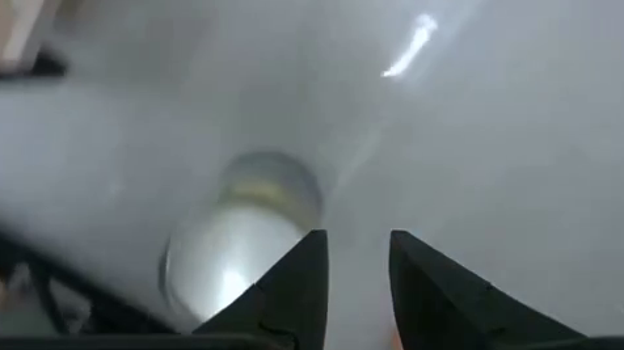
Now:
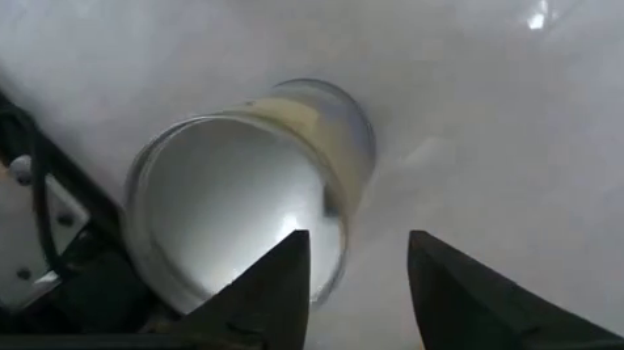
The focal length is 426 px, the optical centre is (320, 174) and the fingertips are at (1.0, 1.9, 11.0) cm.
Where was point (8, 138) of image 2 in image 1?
[2, 262]
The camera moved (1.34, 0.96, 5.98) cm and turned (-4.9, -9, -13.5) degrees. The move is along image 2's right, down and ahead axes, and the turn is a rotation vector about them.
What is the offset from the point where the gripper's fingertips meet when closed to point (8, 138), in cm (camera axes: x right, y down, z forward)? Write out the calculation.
In image 1: (2, 262)
Lens distortion: small
Corrected for the turn = (2, 262) rotated by (4.9, 9, 13.5) degrees = (91, 157)
Parallax in x = 91 - 8 = 83 px
Pixels from centre = 91 - 320 = -229 px
Depth = (focal length * move right - pixels from centre * move ahead) / parallax = (426 * 1.34 - (-229) * 5.98) / 83 = (570.84 - (-1369.42)) / 83 = 1940.26 / 83 = 23.4 cm
Right of the camera ~ -17.4 cm
Down from the camera ~ -2.0 cm
From the fingertips = (right, down, depth) - fingertips = (-17.4, -2.0, 23.4) - (1.0, 1.9, 11.0) = (-18.4, -3.9, 12.4) cm
Between the fingers? no
